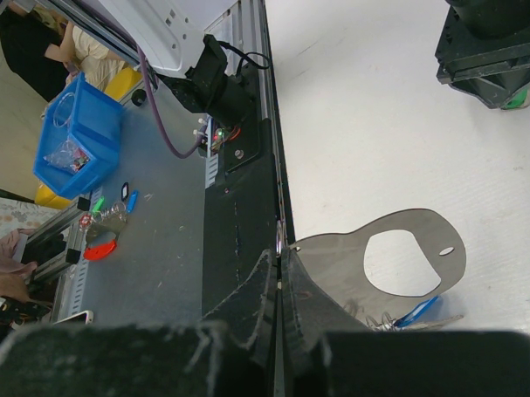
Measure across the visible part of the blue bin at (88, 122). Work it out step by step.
True span ≈ 23.9 cm
Opposite edges: (44, 183), (112, 100)
Span in pixels = √((112 − 44)² + (183 − 100)²) = 107 px
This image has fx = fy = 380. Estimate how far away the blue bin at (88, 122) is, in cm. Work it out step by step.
Depth = focal length × true span ÷ span in pixels = 380 × 23.9 ÷ 107 = 84.9 cm
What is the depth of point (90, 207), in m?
0.81
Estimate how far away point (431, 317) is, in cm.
31.0
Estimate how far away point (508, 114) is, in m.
0.33
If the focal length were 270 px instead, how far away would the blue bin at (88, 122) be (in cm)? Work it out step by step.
Depth = focal length × true span ÷ span in pixels = 270 × 23.9 ÷ 107 = 60.3 cm
